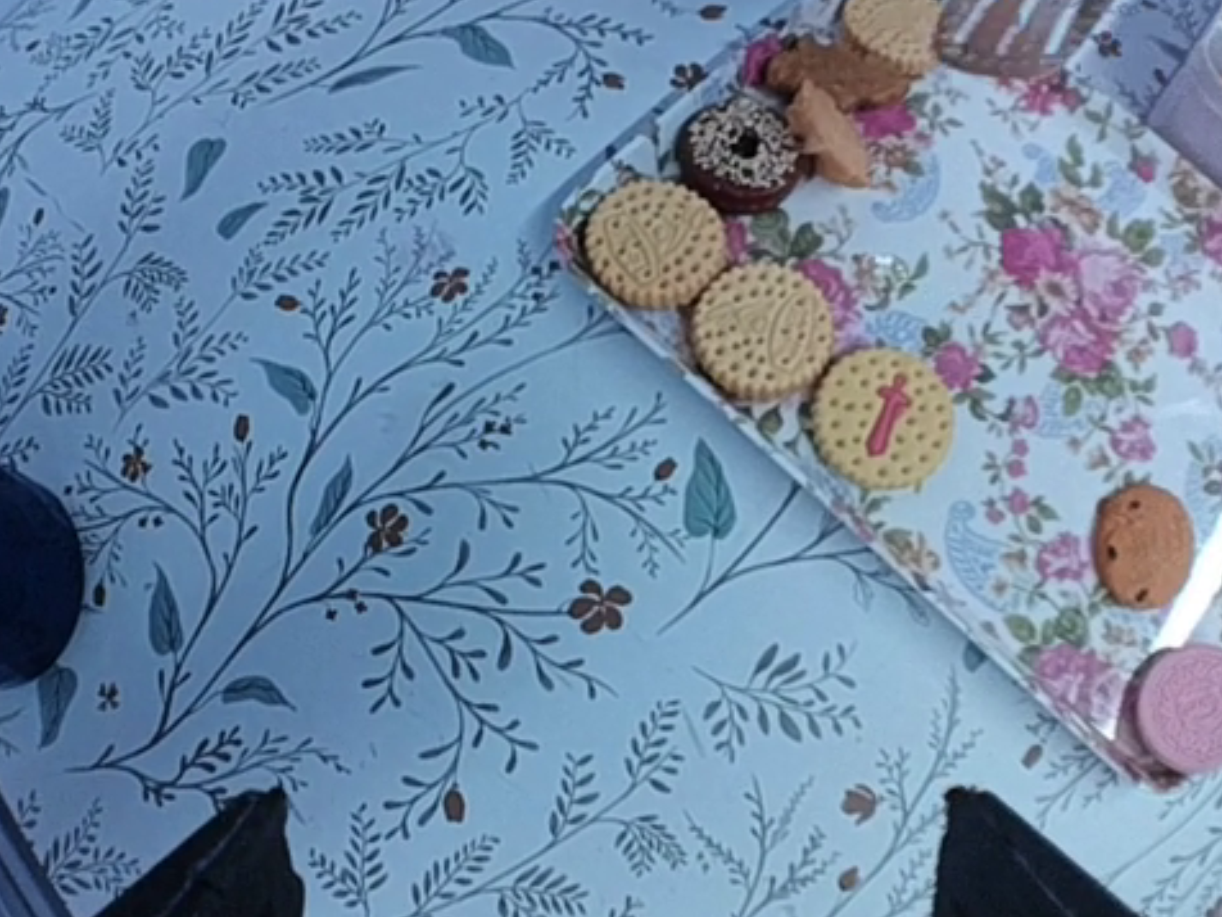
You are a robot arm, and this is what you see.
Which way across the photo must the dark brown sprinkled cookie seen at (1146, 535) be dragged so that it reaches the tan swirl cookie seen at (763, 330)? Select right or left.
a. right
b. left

b. left

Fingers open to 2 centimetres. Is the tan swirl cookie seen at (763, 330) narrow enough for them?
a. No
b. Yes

a. No

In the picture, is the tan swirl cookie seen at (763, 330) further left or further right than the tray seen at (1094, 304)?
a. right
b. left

b. left

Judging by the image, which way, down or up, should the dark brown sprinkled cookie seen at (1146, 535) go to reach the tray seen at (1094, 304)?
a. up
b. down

a. up

